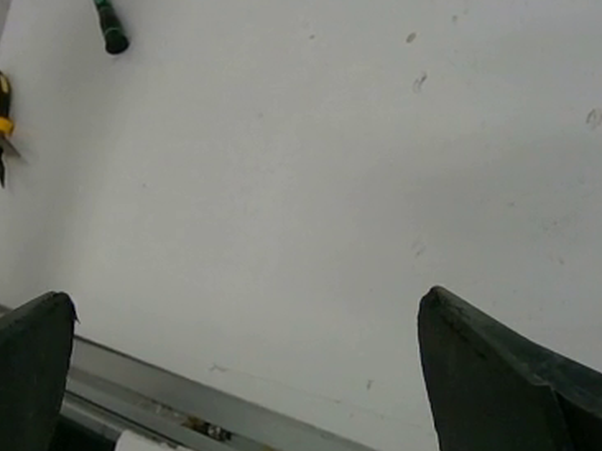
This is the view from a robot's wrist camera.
What is the remaining forward travel for the fingers to reach the screwdriver? Report lengths in millimetres. -> 370 mm.
what sideways move puts the gripper in line with the screwdriver? Report lengths in millimetres. -> Left by 114 mm.
